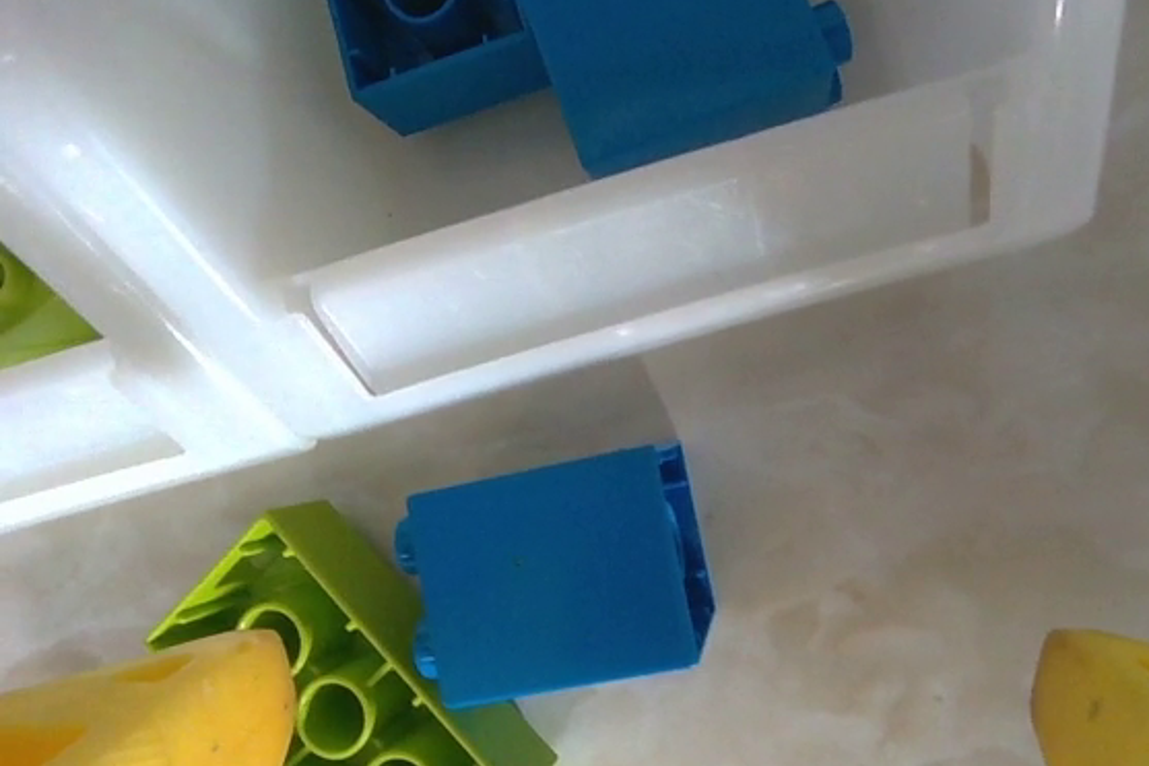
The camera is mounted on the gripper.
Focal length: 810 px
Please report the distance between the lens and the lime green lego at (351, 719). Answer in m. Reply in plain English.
From where the picture was taken, the lime green lego at (351, 719) is about 0.135m away.

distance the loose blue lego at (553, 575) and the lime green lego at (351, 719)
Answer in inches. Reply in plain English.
Straight-line distance, the loose blue lego at (553, 575) to the lime green lego at (351, 719): 2.0in.

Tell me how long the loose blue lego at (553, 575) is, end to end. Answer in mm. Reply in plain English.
The object referred to as the loose blue lego at (553, 575) is roughly 48mm long.

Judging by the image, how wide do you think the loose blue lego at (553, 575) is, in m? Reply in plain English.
The breadth of the loose blue lego at (553, 575) is about 0.031m.

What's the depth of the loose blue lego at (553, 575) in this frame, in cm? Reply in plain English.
The distance between the lens and the loose blue lego at (553, 575) is 11.7cm.

